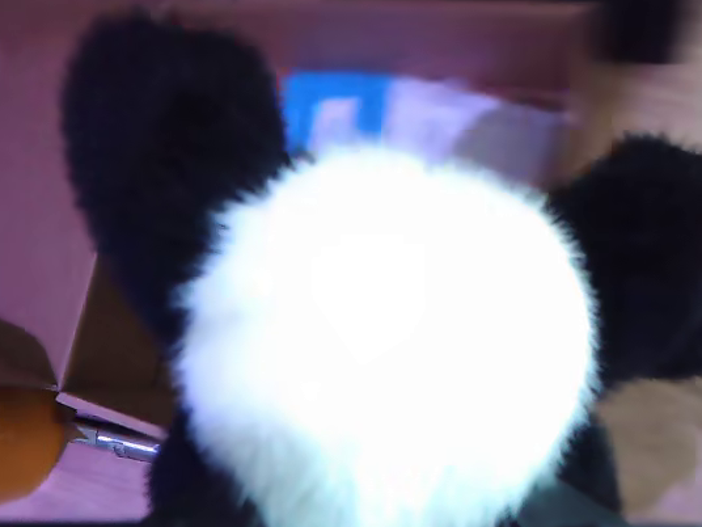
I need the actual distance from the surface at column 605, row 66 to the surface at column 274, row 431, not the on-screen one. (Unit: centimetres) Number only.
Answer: 27.7
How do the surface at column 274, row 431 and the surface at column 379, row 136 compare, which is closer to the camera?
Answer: surface at column 274, row 431
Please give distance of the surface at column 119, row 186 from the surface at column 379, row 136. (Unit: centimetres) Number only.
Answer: 23.6
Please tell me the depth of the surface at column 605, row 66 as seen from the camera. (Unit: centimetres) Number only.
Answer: 29.2
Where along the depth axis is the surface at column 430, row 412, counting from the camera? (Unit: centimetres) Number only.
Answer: 8.1
